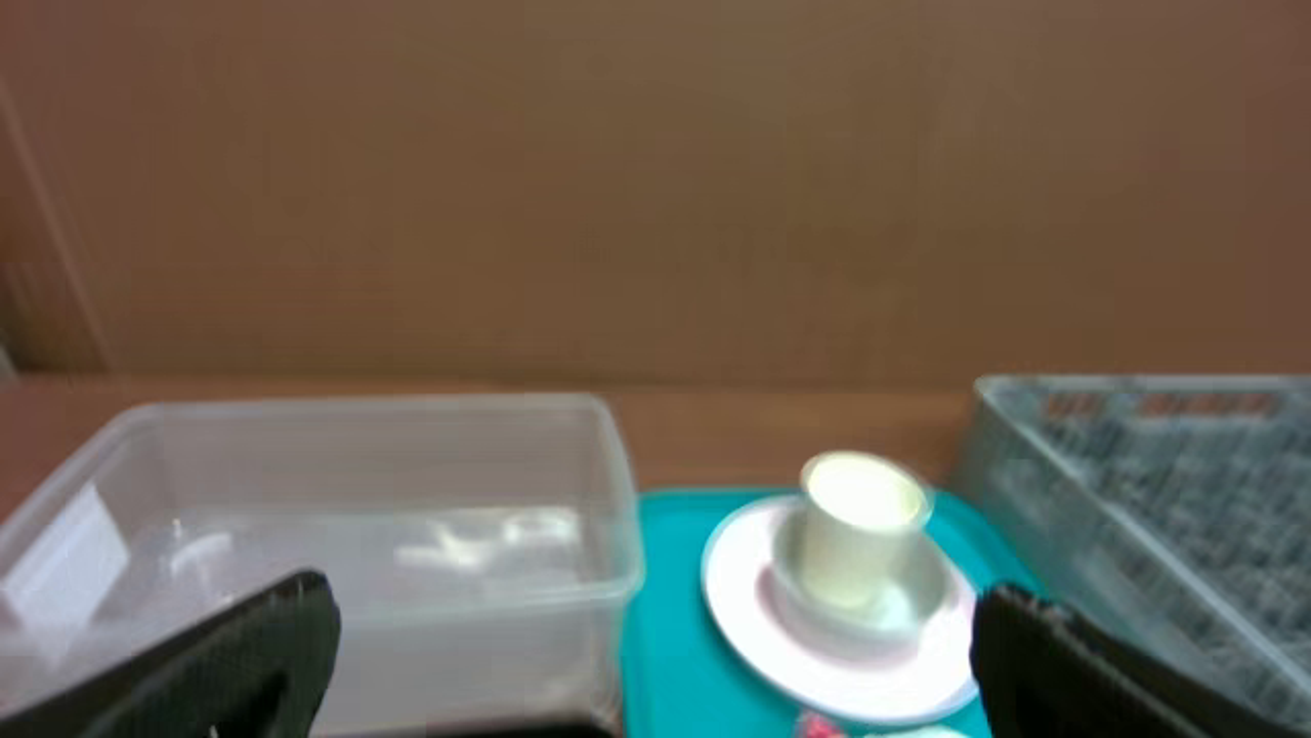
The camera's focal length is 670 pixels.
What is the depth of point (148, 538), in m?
0.429
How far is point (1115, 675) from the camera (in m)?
0.067
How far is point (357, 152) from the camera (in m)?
0.565
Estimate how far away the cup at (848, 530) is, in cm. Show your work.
Actual size ≈ 7.0 cm
Opposite edges: (802, 525), (918, 538)
Apparent size = √((918 - 802)² + (538 - 525)²) = 117 px
Distance from the camera = focal length · actual size / apparent size = 670 · 7.0 / 117 = 40.1 cm
